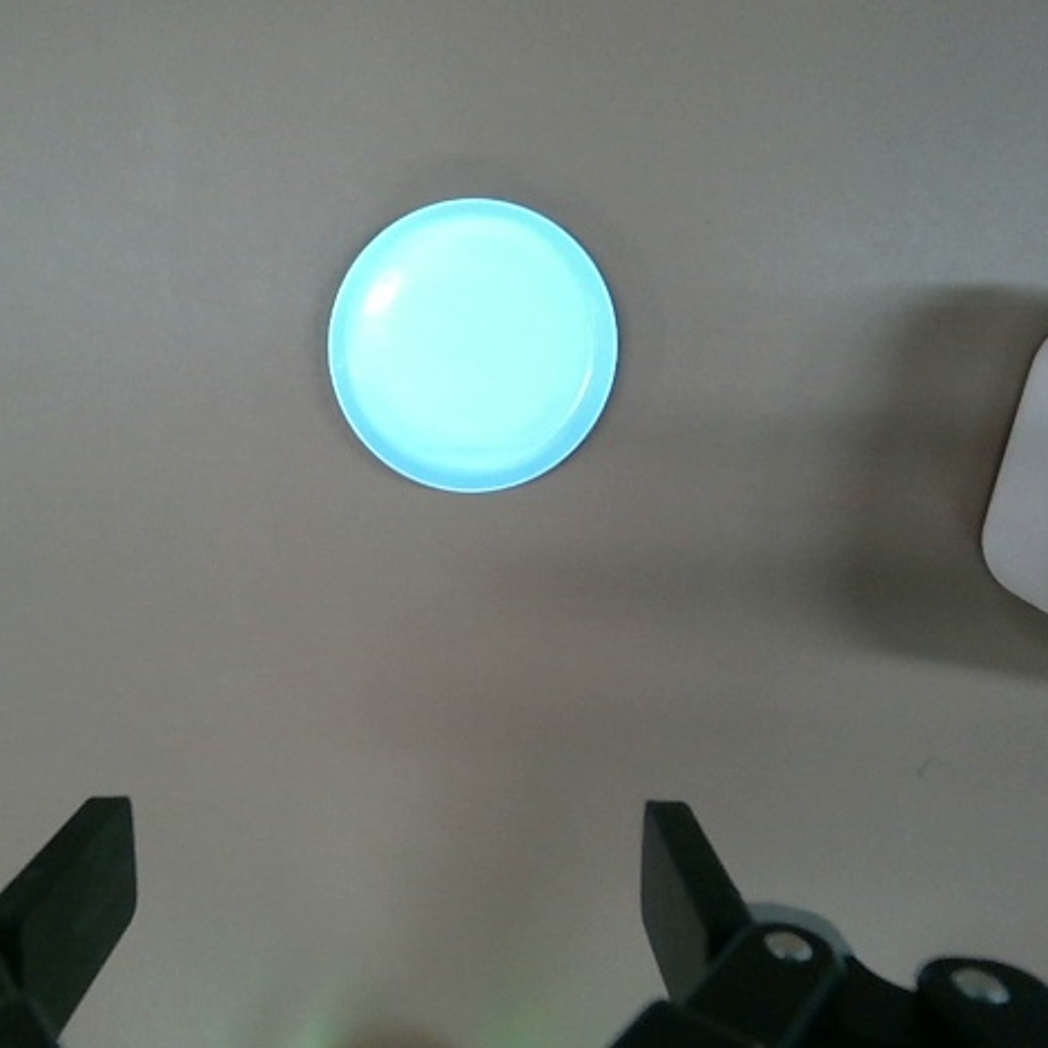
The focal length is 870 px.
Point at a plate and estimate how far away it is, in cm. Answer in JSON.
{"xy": [471, 317], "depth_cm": 55.9}
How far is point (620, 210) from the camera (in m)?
0.550
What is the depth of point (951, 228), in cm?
54.7
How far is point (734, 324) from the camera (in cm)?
56.3
